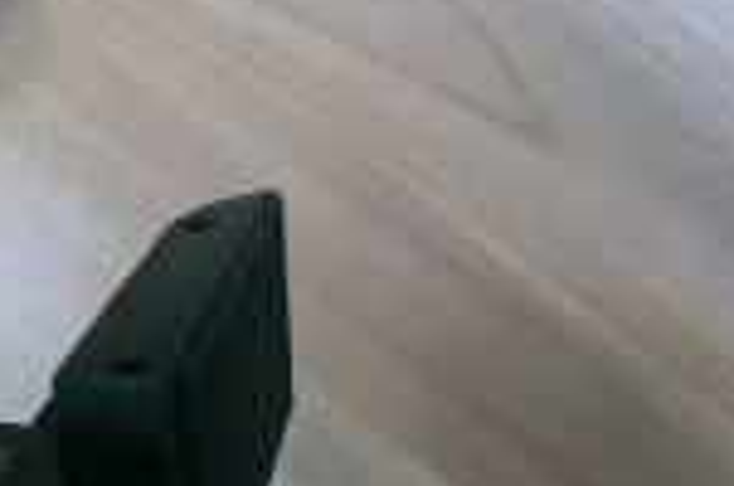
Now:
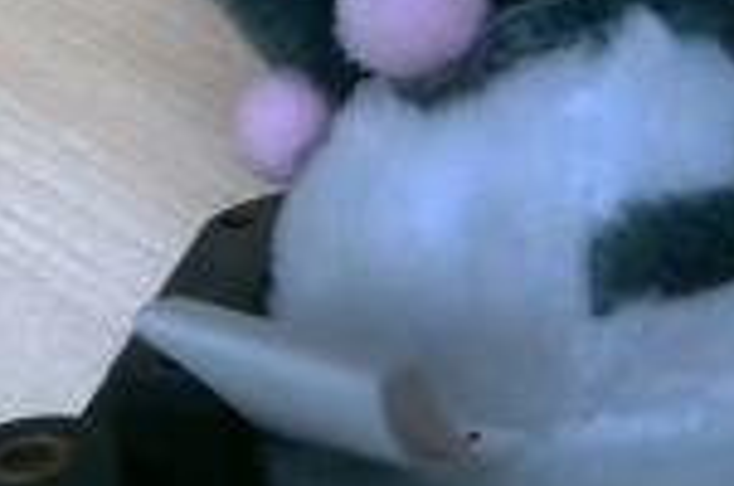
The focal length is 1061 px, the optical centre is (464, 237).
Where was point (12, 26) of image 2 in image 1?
out of view
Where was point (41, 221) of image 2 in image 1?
[672, 53]
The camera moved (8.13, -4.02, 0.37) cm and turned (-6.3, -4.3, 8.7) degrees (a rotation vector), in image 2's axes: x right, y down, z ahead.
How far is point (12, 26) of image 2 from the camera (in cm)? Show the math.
In image 1: out of view, so can't triangulate
Estimated depth ≈ 12.5 cm
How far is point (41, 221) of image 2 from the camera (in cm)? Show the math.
In image 1: (672, 53)
Lens distortion: small
With the camera's turn undone = (672, 53) rotated by (6.3, 4.3, -8.7) degrees = (722, -111)
Disparity in x = 722 - 41 = 681 px
Pixels from centre = 722 - 464 = 258 px
Depth = (focal length · move right - pixels from centre · move ahead) / disparity = (1061 · 8.13 - 258 · 0.37) / 681 = (8625.93 - 95.46) / 681 = 8530.47 / 681 = 12.5 cm
